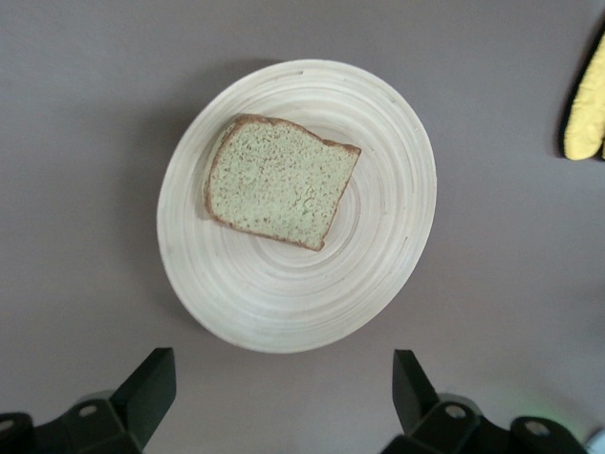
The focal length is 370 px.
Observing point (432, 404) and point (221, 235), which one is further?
point (221, 235)

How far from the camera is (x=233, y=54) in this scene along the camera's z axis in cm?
34.0

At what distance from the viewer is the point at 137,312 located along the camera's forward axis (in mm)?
373

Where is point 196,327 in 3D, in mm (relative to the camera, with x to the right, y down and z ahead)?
(-117, 111, 407)

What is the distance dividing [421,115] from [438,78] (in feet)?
0.148

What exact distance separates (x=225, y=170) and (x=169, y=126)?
69 mm

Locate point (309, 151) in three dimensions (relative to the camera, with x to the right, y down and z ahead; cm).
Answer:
(0.6, -7.2, 35.3)

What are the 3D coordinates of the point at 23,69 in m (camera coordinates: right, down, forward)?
(-0.211, -0.119, 0.282)

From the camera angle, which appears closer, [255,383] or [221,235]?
[221,235]

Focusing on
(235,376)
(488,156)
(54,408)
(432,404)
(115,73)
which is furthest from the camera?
(488,156)

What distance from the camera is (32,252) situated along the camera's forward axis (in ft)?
1.047

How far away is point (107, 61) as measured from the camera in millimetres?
301

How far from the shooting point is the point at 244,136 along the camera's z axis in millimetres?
318

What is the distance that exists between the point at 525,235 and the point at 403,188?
0.295 metres

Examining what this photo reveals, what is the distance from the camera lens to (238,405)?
0.458m

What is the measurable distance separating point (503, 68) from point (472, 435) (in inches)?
19.80

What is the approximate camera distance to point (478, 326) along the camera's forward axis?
60.9cm

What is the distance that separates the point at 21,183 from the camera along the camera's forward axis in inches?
11.88

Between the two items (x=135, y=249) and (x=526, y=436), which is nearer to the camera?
(x=526, y=436)

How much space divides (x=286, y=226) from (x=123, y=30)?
0.710ft

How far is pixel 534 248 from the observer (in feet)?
1.995

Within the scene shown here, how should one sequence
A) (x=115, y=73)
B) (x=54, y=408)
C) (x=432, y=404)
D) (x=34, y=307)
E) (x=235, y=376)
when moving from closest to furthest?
(x=432, y=404) < (x=115, y=73) < (x=34, y=307) < (x=54, y=408) < (x=235, y=376)

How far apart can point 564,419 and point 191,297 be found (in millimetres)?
967
